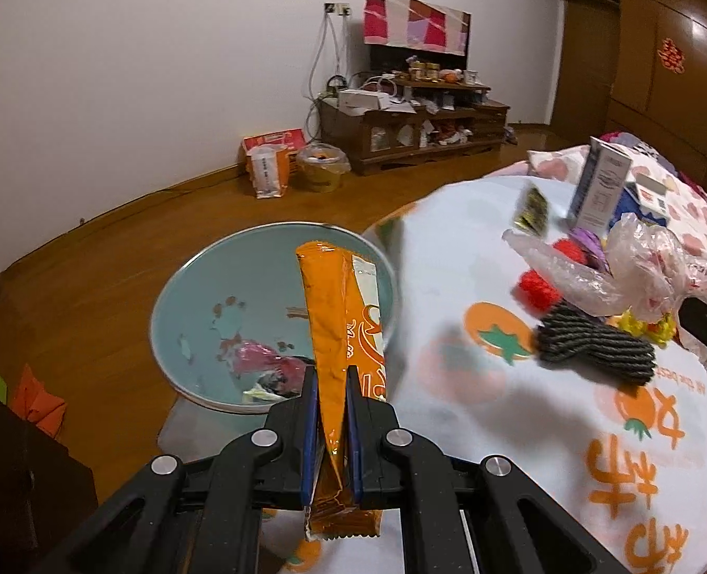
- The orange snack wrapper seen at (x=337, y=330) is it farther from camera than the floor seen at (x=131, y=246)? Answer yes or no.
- No.
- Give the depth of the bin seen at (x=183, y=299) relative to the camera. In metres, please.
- Roughly 0.30 m.
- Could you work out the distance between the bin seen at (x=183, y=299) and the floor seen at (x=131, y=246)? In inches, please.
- Roughly 56 in.
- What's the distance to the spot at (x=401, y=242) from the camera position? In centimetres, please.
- Roughly 32 cm.
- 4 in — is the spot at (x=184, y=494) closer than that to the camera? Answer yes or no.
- Yes.
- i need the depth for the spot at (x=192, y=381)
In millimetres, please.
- Roughly 277 mm.
